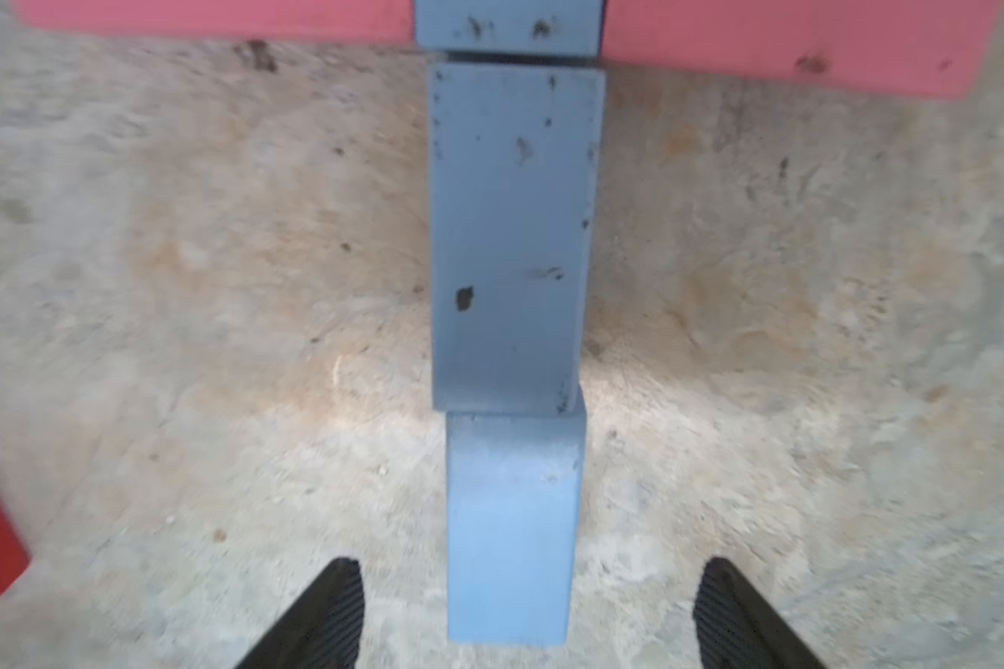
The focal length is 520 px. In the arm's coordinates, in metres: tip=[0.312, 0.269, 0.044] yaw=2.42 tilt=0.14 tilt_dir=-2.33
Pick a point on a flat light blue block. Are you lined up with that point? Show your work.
Flat light blue block: at (510, 532)
Going straight down, the gripper lands at: (528, 508)
Offset right in the image ≈ -0.004 m
Offset up in the image ≈ -0.006 m
Image right, in the arm's axes = (cos(yaw), sin(yaw)) = (cos(2.42), sin(2.42)) = (-0.751, 0.661)
Image up, in the arm's axes = (-sin(yaw), cos(yaw)) = (-0.661, -0.751)
Move = offset right × image right + offset up × image up = -0.004 × (-0.751, 0.661) + (-0.006) × (-0.661, -0.751) = (0.007, 0.002) m
Goal = tip + move = (0.312, 0.269) + (0.007, 0.002) = (0.319, 0.271) m
Length of the move = √(0.007² + 0.002²) = 0.007 m
Lined up (within 0.02 m)? 0.007 < 0.02, so yes
